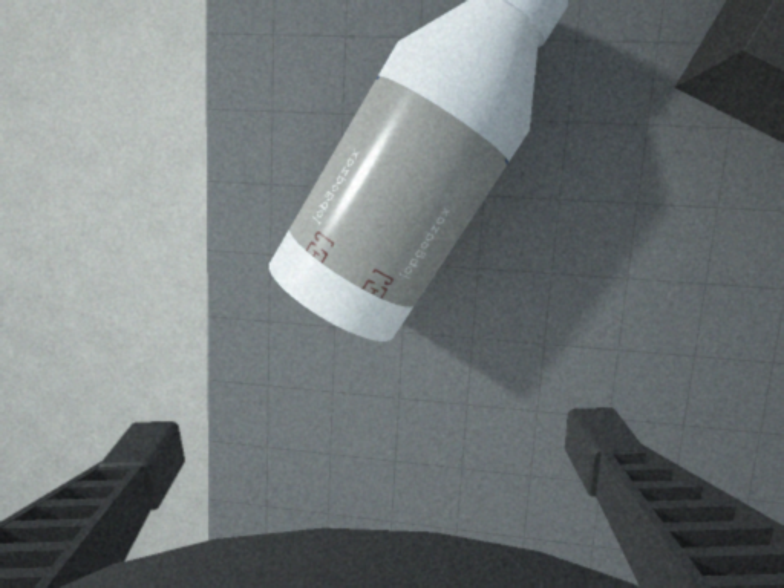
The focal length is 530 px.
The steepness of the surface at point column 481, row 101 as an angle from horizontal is 21°.
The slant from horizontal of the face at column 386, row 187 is 3°.
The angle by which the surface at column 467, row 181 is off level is 45°.
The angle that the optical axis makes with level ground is 78°.
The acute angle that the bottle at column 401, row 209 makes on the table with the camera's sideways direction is 58°.
